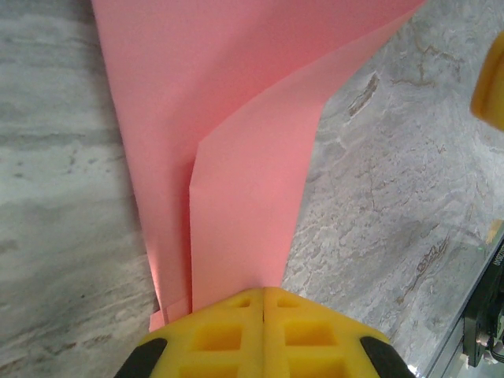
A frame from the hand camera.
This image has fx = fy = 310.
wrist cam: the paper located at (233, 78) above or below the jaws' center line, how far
You need 0.064 m up.
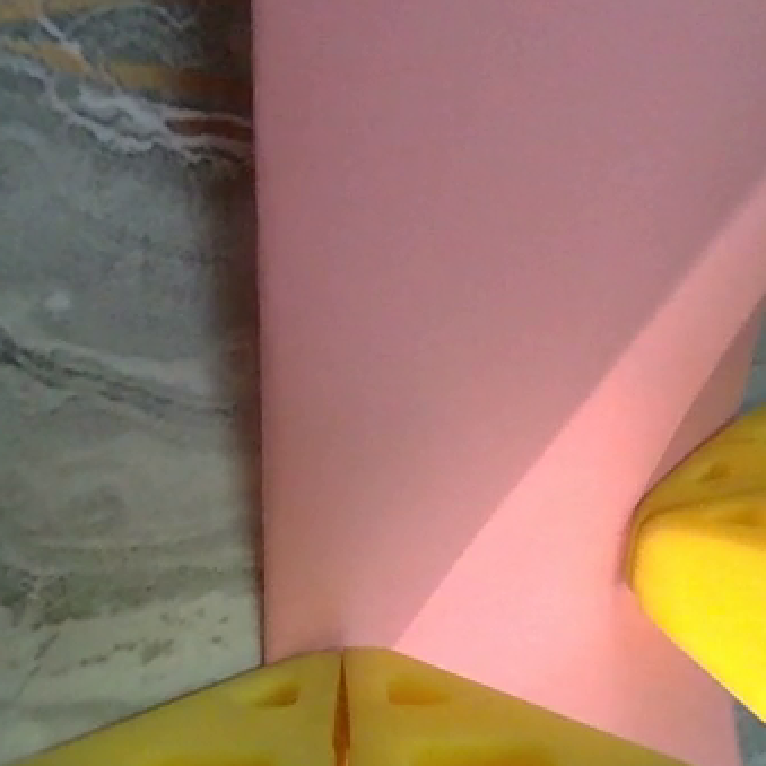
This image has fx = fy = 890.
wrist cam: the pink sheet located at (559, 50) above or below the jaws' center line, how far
You need 0.061 m up.
